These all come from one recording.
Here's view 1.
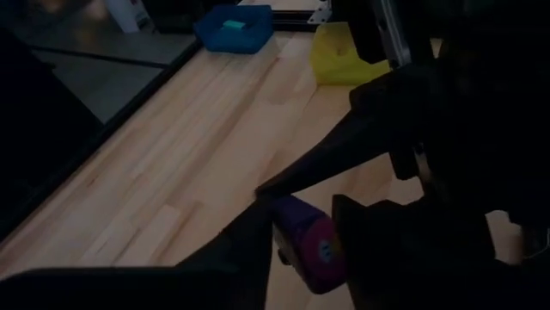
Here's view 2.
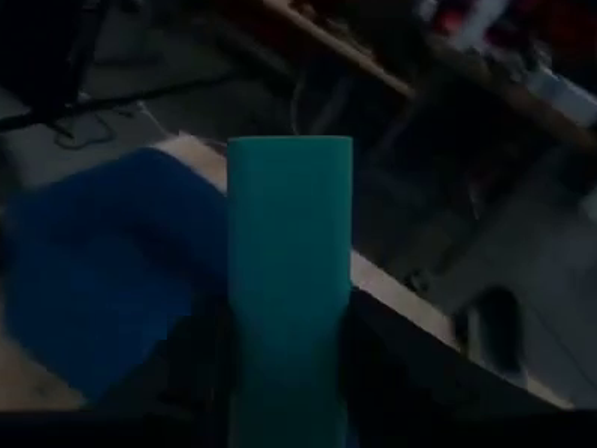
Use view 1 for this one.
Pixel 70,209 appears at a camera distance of 49.0 centimeters.
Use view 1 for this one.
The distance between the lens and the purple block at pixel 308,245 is 8.7 centimeters.
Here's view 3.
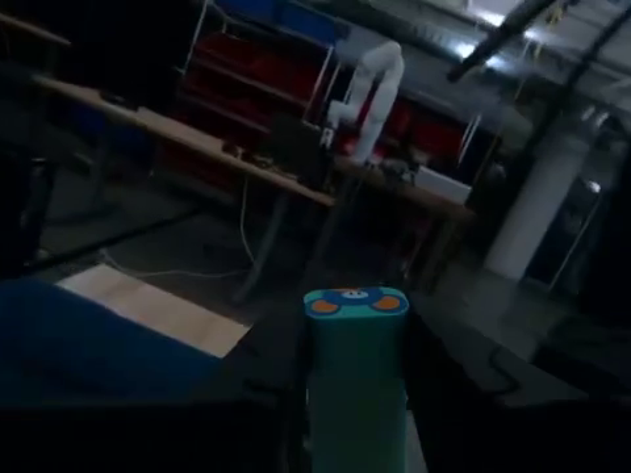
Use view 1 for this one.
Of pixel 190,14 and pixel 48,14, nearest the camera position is pixel 190,14.
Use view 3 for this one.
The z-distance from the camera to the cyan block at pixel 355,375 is 9.0 centimeters.
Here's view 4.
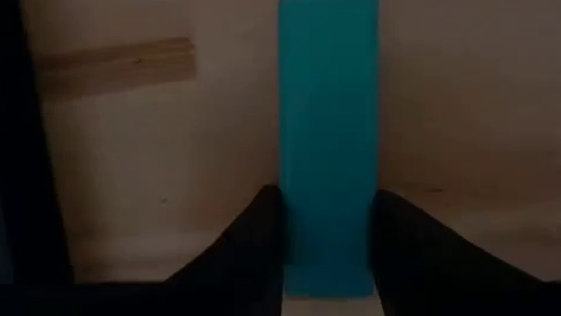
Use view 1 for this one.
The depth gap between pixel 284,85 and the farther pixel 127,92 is 173.5 centimeters.
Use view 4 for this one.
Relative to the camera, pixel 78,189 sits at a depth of 11.0 centimeters.
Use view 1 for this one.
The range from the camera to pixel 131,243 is 42.0 centimeters.
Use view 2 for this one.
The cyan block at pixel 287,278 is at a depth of 9.1 centimeters.
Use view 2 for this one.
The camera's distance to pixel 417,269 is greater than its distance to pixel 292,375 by 241.1 centimeters.
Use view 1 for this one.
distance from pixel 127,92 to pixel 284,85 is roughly 218.6 centimeters
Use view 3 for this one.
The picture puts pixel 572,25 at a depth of 359.9 centimeters.
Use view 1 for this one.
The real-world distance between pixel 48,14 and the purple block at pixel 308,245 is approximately 553.1 centimeters.
